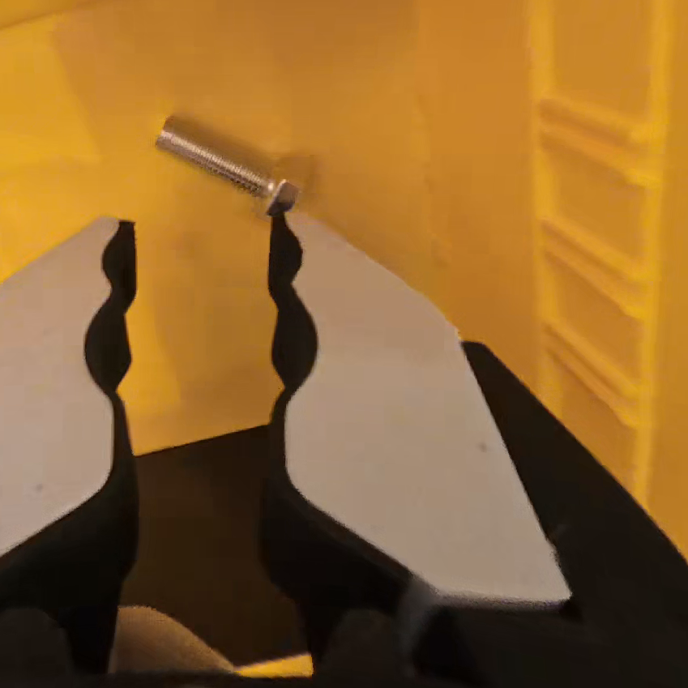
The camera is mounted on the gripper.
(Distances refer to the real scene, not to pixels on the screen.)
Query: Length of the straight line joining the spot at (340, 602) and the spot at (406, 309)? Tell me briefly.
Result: ~0.045 metres
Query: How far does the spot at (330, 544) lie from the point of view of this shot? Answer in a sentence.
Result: The camera is 0.071 metres from the spot at (330, 544).
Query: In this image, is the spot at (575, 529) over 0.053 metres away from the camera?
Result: Yes.
